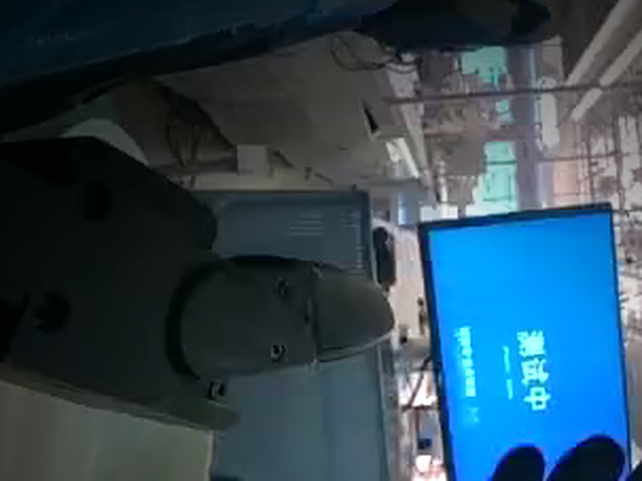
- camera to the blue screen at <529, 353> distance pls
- around 1.51 m
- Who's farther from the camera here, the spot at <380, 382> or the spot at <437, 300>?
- the spot at <437, 300>
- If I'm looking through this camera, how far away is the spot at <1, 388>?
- around 0.37 m
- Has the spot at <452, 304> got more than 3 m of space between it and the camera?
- no
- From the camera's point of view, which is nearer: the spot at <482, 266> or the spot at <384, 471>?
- the spot at <384, 471>
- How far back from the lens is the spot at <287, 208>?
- around 1.22 m
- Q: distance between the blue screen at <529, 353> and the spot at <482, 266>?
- around 0.18 m
